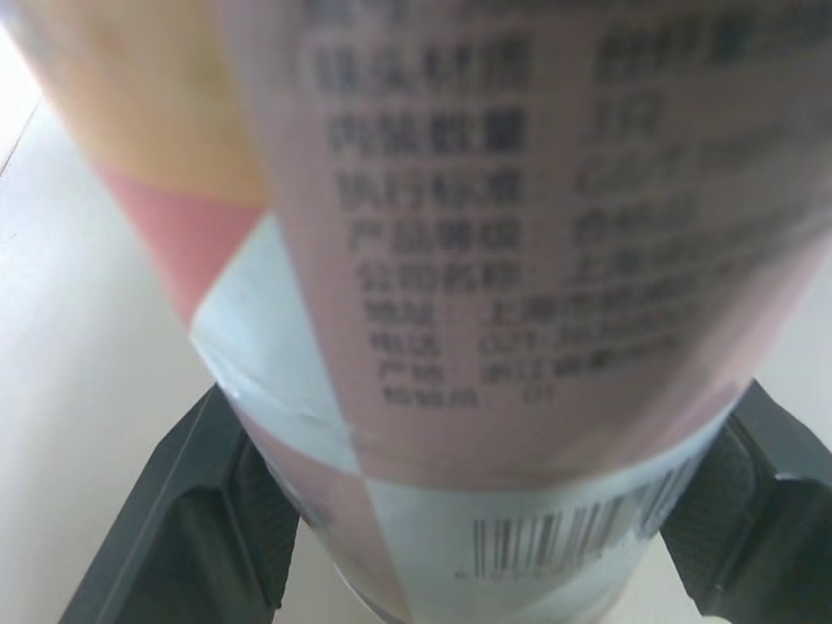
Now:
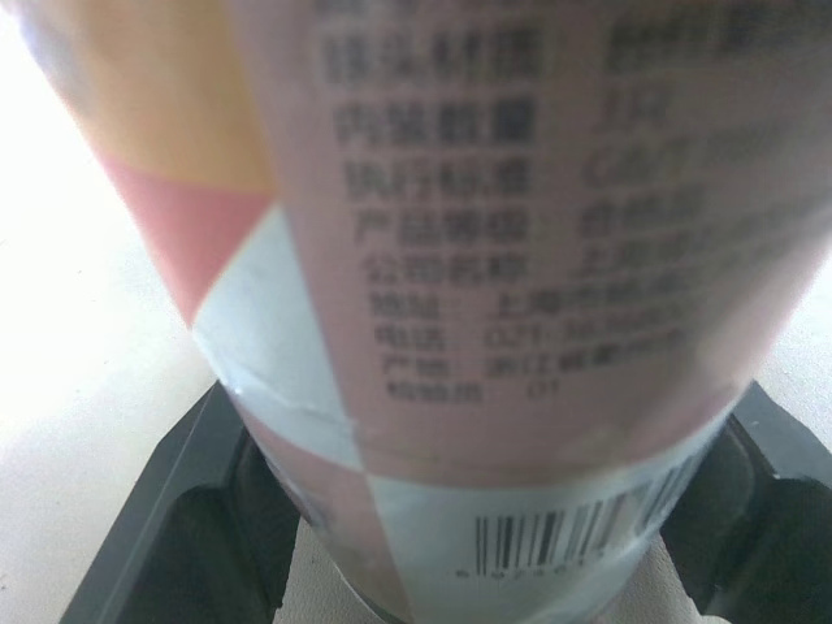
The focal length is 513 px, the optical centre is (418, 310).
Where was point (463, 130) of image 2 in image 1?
moved
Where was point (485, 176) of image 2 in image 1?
moved
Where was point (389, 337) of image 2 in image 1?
moved
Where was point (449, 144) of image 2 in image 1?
moved
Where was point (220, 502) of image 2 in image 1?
on the gripper
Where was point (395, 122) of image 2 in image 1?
moved
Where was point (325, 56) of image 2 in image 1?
moved
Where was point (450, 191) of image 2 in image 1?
moved
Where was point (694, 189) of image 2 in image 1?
moved
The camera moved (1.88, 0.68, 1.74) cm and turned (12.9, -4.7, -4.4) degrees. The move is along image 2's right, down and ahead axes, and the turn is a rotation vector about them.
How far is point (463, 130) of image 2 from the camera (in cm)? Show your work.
Same point in image 1: it moved, so can't triangulate
Depth ≈ 3.5 cm
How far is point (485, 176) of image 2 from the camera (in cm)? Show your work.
Same point in image 1: it moved, so can't triangulate
Depth ≈ 3.6 cm
